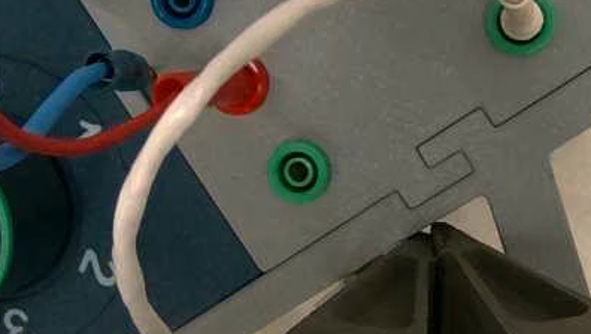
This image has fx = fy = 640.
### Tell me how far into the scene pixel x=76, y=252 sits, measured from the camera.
6.5 in.

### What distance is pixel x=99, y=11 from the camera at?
6.0 in.

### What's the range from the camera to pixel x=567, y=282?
5.2 in.

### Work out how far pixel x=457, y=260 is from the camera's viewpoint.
4.4 in.

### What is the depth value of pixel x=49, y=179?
6.3 in.

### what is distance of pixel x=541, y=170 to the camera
5.1 in.

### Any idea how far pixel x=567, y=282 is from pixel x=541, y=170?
1.0 in.

